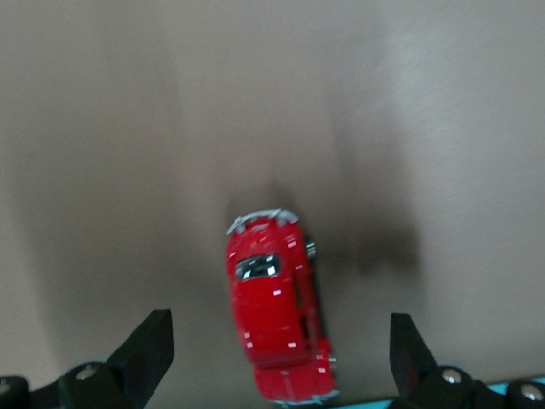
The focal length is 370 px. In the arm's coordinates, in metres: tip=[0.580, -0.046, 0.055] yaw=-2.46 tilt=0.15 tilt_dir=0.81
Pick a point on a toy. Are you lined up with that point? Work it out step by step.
Toy: at (270, 256)
Going straight down, the gripper lands at: (295, 297)
Gap right in the image ≈ -0.013 m
Gap up in the image ≈ 0.019 m
Image right, in the arm's axes = (cos(yaw), sin(yaw)) = (cos(-2.46), sin(-2.46)) = (-0.777, -0.630)
Image up, in the arm's axes = (-sin(yaw), cos(yaw)) = (0.630, -0.777)
Move = gap right · image right + gap up · image up = -0.013 · (-0.777, -0.630) + 0.019 · (0.630, -0.777) = (0.022, -0.007) m
New position = tip + move = (0.580, -0.046) + (0.022, -0.007) = (0.602, -0.053) m
Distance to move = √(0.022² + (-0.007)²) = 0.023 m
Lined up (within 0.02 m)? 0.023 ≥ 0.02, so no
